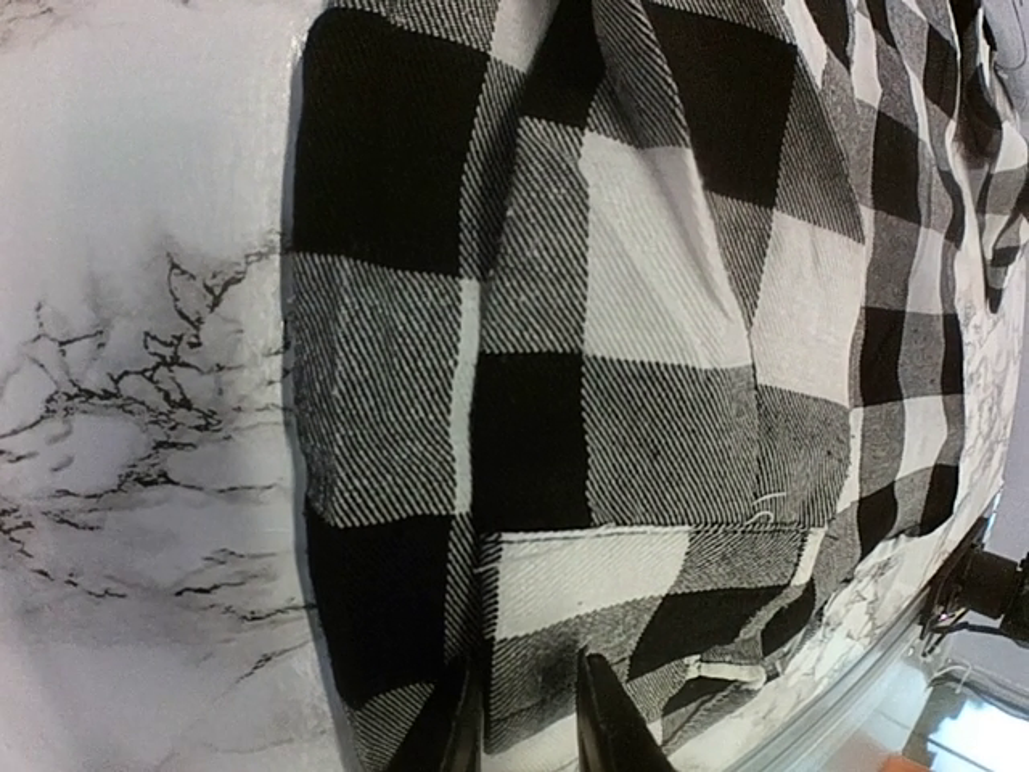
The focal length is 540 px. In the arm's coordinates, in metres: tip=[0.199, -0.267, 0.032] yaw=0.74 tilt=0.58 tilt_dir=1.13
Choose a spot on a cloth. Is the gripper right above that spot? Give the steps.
Cloth: at (623, 322)
Going straight down, the gripper lands at: (529, 678)
Offset right in the picture ≈ 0.019 m
Offset up in the picture ≈ 0.064 m
Picture right, in the arm's axes = (cos(yaw), sin(yaw)) = (cos(0.74), sin(0.74)) = (0.738, 0.674)
Picture up, in the arm's axes = (-sin(yaw), cos(yaw)) = (-0.674, 0.738)
Move = offset right × picture right + offset up × picture up = 0.019 × (0.738, 0.674) + 0.064 × (-0.674, 0.738) = (-0.029, 0.060) m
Goal = tip + move = (0.199, -0.267) + (-0.029, 0.060) = (0.170, -0.207) m
Distance to move = √((-0.029)² + 0.060²) = 0.067 m
Lined up (within 0.02 m)? 0.067 ≥ 0.02, so no
